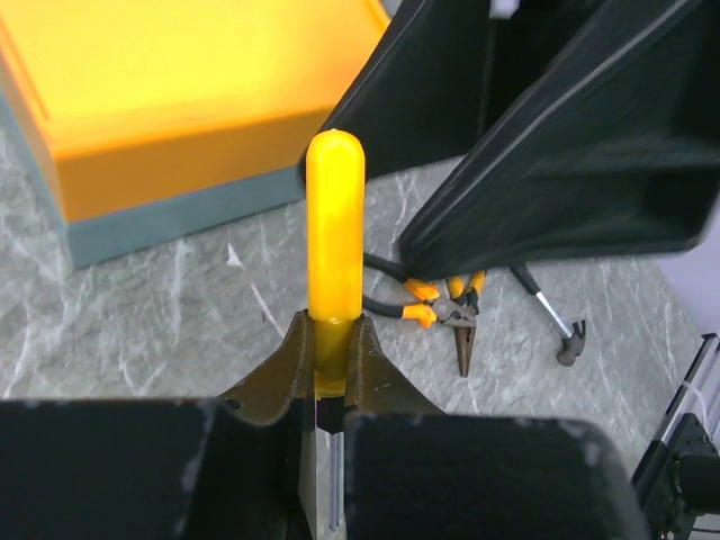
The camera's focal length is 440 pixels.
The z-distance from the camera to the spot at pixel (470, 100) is 15.6 centimetres.
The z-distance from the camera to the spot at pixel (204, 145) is 22.6 centimetres.
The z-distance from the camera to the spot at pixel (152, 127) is 19.9 centimetres.
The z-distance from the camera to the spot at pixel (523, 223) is 10.1 centimetres.
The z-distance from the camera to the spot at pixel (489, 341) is 45.9 centimetres.
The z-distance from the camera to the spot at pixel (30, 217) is 29.4 centimetres.
